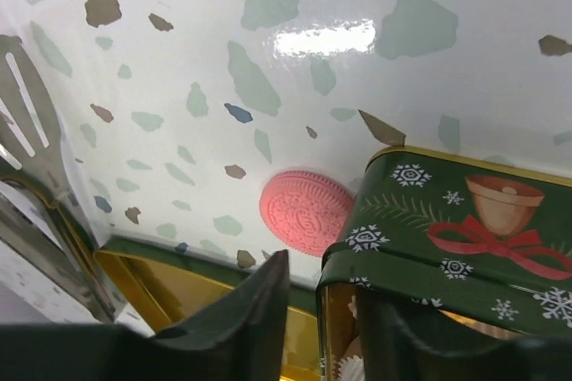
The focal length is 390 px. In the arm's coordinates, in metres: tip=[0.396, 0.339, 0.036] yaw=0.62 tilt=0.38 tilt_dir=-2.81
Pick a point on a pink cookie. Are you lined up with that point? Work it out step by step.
Pink cookie: at (304, 206)
Where the gripper would land: (337, 227)
Error right in the image ≈ -0.015 m
Error up in the image ≈ 0.006 m
Image right, in the arm's axes = (cos(yaw), sin(yaw)) = (cos(0.62), sin(0.62)) = (0.814, 0.581)
Image up, in the arm's axes = (-sin(yaw), cos(yaw)) = (-0.581, 0.814)
Move = error right × image right + error up × image up = -0.015 × (0.814, 0.581) + 0.006 × (-0.581, 0.814) = (-0.016, -0.004) m
Goal = tip + move = (0.396, 0.339) + (-0.016, -0.004) = (0.380, 0.335) m
Length of the move = √((-0.016)² + (-0.004)²) = 0.016 m
Lined up (within 0.02 m)? 0.016 < 0.02, so yes
